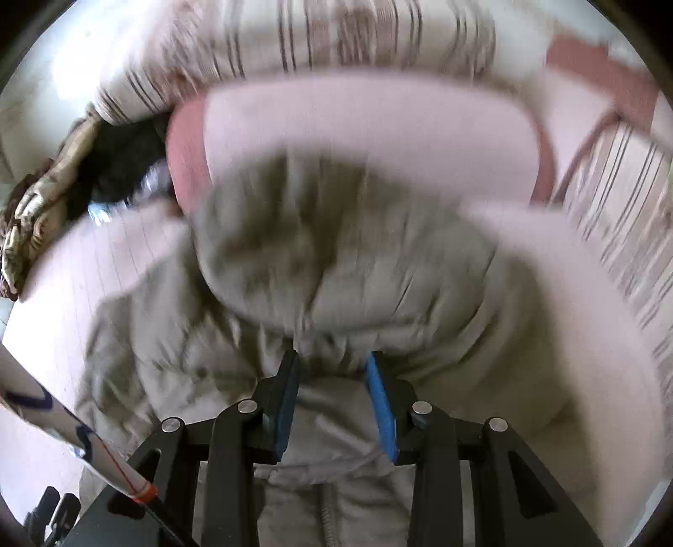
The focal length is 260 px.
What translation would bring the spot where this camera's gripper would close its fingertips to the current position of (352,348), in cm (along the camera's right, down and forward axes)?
(1.0, -0.4, 1.2)

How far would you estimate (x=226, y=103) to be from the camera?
0.30m

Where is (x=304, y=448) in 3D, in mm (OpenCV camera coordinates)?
(-16, 90, 127)

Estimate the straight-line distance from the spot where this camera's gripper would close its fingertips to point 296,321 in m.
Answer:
0.03

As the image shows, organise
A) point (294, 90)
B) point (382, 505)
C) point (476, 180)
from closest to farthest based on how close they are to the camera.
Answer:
1. point (382, 505)
2. point (294, 90)
3. point (476, 180)

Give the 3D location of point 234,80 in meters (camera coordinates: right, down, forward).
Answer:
(-0.164, -0.353, 0.306)

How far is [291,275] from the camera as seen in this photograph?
143 mm

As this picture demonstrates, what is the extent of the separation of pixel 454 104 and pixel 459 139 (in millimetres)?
70

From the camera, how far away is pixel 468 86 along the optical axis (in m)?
0.34

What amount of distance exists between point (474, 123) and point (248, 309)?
0.47 metres

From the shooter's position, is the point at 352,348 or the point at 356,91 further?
the point at 356,91

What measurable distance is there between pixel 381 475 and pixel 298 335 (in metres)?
0.12

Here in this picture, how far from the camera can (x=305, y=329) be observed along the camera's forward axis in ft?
0.45

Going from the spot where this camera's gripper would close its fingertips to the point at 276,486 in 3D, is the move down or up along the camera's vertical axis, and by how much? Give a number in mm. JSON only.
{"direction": "down", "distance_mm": 102}

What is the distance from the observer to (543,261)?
0.32m

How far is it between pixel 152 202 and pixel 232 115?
232 mm

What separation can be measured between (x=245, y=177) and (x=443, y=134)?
35.7cm

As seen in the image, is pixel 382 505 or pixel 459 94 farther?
pixel 459 94

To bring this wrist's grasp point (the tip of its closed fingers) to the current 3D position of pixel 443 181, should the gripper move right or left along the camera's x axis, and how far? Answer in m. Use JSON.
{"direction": "right", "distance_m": 0.190}

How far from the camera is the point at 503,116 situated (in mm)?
336

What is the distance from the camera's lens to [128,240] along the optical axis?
1.084 feet

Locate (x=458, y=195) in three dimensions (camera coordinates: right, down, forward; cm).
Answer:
(22.9, -17.3, 40.8)

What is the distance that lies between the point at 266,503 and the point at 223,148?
43.1 centimetres

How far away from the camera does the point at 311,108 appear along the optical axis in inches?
12.46

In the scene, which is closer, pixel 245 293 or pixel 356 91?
pixel 245 293

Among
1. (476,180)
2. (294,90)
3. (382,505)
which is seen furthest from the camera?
(476,180)

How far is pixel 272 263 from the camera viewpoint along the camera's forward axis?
144 mm
